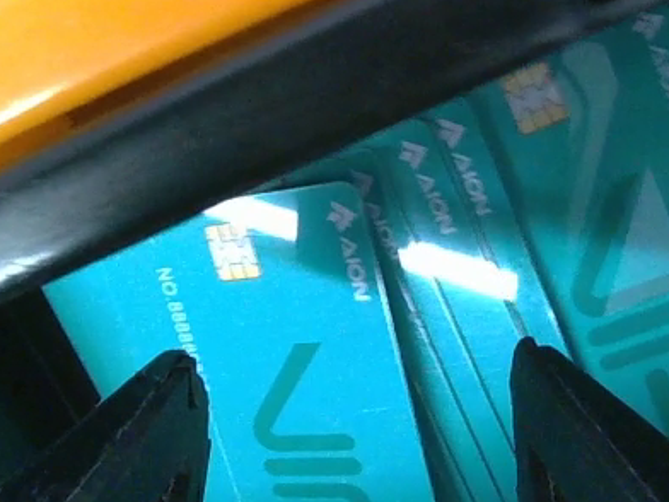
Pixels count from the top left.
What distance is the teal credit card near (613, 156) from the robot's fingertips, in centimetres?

Approximately 5.7 cm

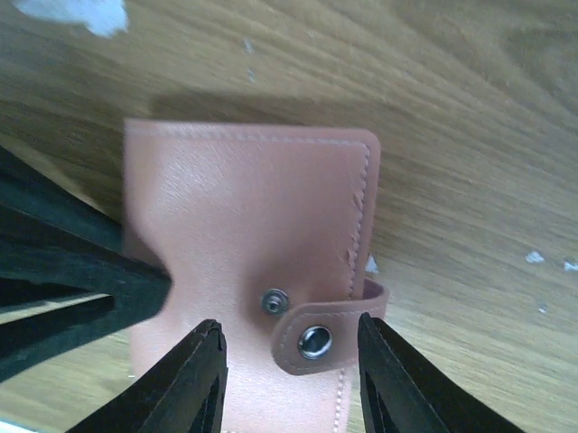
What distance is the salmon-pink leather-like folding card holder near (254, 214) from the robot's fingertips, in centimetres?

Approximately 3.6 cm

